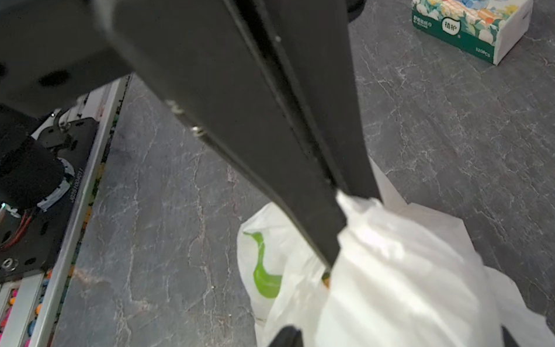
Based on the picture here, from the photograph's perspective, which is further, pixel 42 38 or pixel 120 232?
pixel 120 232

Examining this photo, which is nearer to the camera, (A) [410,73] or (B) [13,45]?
(B) [13,45]

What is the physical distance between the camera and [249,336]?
0.387 metres

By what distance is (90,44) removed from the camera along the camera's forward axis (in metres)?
0.090

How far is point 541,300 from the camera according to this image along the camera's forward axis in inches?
12.00

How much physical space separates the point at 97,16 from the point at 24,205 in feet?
1.691

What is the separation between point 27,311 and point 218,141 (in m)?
0.472

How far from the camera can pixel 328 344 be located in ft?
0.260

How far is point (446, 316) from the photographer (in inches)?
2.68

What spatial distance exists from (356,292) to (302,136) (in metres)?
0.032

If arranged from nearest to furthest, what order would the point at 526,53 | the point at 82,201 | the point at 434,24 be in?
the point at 526,53, the point at 434,24, the point at 82,201

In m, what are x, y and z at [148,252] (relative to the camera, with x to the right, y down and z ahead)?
(-0.122, 0.072, 0.473)

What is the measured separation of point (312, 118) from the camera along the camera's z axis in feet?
0.274

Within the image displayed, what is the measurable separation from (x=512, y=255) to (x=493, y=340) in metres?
0.318

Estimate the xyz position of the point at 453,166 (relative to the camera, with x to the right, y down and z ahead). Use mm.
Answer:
(190, -5, 398)

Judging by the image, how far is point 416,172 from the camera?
1.348 feet

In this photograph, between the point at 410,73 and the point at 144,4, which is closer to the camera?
the point at 144,4

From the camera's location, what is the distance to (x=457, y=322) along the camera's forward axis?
67 millimetres

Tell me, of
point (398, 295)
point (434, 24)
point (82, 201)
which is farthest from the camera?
point (82, 201)

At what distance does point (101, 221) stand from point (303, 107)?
0.474 metres

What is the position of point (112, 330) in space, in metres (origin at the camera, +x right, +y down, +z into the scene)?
(-0.140, 0.131, 0.438)

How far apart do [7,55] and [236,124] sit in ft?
0.132

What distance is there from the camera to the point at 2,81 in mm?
90
